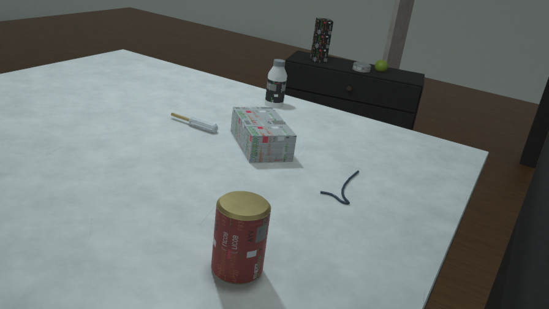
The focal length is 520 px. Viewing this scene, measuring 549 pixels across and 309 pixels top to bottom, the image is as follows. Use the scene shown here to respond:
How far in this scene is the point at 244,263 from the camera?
693mm

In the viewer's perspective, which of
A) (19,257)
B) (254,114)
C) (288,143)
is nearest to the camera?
(19,257)

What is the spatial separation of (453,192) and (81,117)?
0.830 m

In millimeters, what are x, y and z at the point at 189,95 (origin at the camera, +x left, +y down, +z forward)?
(231, -161, 1409)

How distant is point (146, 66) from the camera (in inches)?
63.34

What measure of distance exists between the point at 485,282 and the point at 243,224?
72.36 inches

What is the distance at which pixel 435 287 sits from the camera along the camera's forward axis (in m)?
2.116

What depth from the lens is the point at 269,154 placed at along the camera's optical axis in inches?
42.20

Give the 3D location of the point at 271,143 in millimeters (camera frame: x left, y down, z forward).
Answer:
(6, -22, 1063)

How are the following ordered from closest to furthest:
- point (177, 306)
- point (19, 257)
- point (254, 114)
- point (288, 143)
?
point (177, 306) → point (19, 257) → point (288, 143) → point (254, 114)

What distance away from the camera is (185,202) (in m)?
0.892

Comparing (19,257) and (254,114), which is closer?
(19,257)

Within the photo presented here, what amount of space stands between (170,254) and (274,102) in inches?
28.09

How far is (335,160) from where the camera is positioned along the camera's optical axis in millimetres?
1132

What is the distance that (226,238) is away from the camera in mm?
681

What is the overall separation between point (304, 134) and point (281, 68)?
22.1 cm

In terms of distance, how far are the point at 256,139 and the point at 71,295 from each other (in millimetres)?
497

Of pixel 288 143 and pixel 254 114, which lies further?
pixel 254 114

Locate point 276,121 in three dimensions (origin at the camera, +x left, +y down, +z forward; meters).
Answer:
(-0.005, -0.073, 1.134)

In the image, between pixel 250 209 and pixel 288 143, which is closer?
pixel 250 209

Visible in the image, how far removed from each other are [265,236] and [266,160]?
0.390m

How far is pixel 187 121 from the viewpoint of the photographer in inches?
47.78

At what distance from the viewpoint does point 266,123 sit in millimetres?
1113
